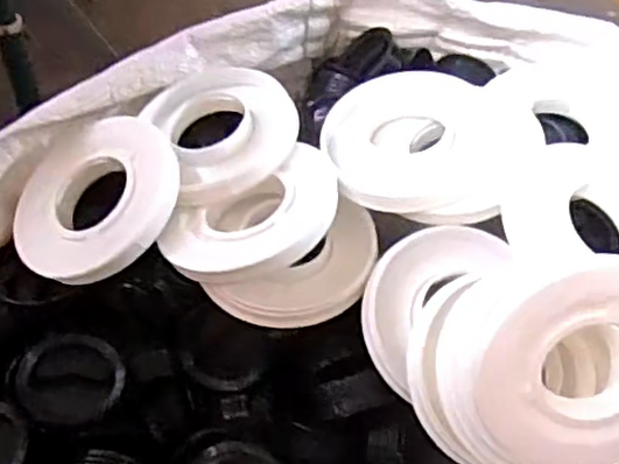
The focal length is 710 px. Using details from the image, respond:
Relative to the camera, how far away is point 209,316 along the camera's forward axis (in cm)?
51.9

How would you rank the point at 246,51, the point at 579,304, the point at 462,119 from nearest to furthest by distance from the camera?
1. the point at 579,304
2. the point at 462,119
3. the point at 246,51

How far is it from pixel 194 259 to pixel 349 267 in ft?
0.353

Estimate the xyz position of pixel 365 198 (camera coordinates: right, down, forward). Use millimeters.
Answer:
(39, -23, 502)

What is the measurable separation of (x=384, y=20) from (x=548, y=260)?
31.8 centimetres

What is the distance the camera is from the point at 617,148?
0.546 meters

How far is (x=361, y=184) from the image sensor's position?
50.4cm

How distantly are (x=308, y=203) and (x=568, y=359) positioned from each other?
0.198 metres

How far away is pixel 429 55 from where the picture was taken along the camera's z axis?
663 millimetres

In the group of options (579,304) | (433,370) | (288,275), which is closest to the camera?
(579,304)

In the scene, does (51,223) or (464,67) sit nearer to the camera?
(51,223)

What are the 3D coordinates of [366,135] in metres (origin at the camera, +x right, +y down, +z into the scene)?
(0.043, -0.073, 0.540)

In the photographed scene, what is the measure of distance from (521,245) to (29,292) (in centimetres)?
33.5

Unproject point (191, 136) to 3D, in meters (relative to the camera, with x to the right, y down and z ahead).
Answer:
(-0.091, -0.074, 0.557)

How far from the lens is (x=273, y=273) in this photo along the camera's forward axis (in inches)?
19.27

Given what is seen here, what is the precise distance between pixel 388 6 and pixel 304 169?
0.236m

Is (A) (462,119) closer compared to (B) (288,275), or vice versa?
(B) (288,275)

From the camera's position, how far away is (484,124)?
1.781ft

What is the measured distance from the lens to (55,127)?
1.816ft

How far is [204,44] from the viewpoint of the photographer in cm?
58.7

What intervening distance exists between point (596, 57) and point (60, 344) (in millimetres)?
484

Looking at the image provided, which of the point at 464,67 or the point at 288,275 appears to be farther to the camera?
the point at 464,67

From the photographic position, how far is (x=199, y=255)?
49.1cm
